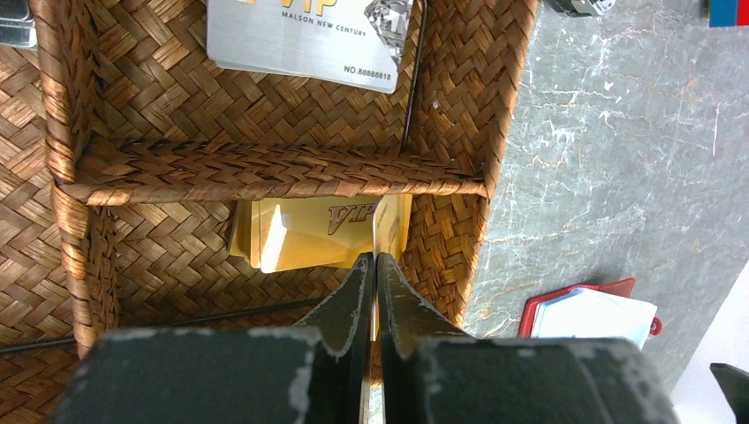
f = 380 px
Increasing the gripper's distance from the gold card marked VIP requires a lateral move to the right.
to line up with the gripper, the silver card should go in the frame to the right.
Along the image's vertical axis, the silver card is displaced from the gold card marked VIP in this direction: up.
